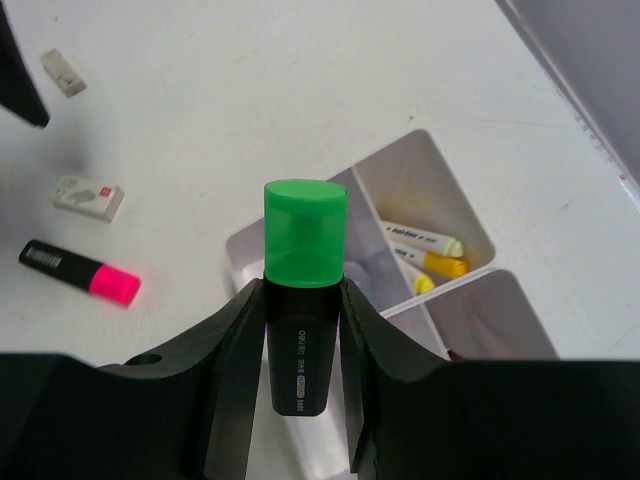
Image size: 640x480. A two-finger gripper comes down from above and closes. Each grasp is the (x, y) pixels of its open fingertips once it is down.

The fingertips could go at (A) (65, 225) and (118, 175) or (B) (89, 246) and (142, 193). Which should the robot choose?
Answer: A

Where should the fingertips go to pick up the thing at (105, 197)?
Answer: [[77, 225], [102, 175]]

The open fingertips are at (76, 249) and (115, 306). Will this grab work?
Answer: No

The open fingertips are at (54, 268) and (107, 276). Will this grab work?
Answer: No

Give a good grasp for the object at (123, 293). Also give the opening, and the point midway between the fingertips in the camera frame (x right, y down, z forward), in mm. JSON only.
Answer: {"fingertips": [[65, 297], [95, 247]], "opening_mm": 48, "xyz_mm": [-207, 23, 336]}

